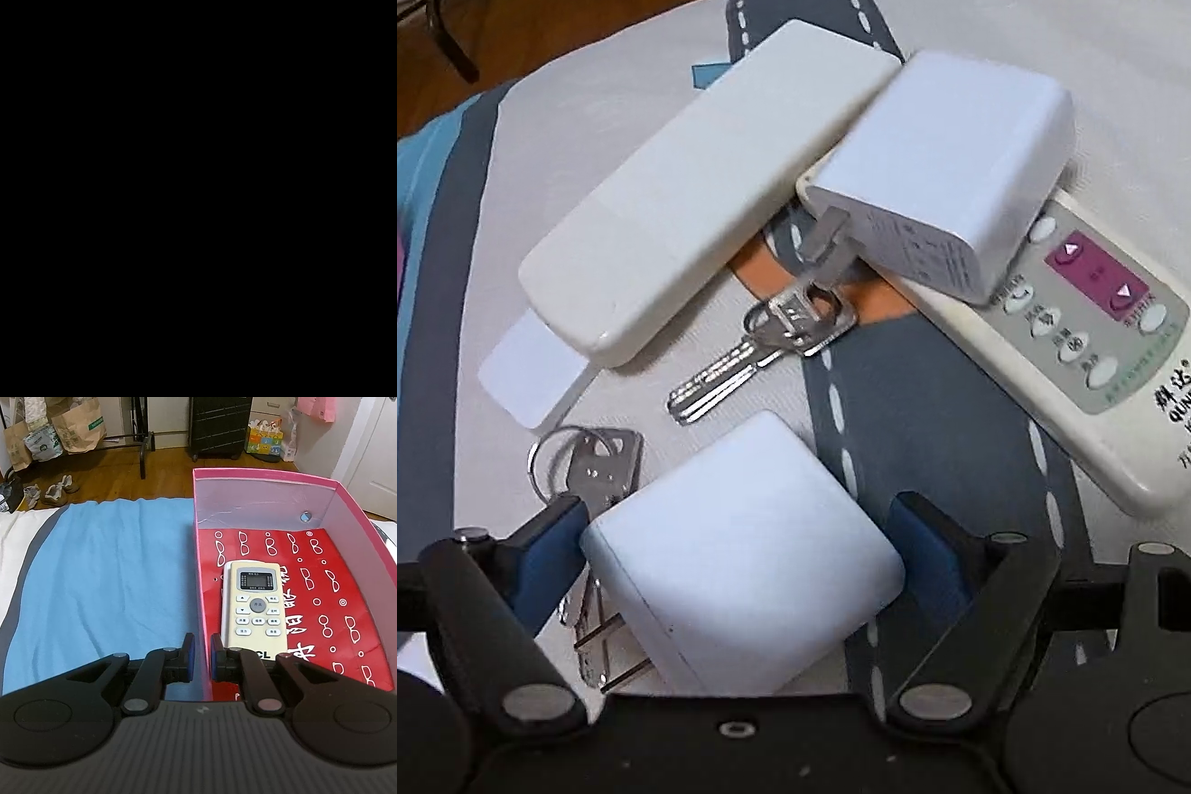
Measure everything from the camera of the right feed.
The photo places the small white charger @ <745, 576> at a depth of thirteen centimetres.
The real-world width of the small white charger @ <745, 576> is close to five centimetres.
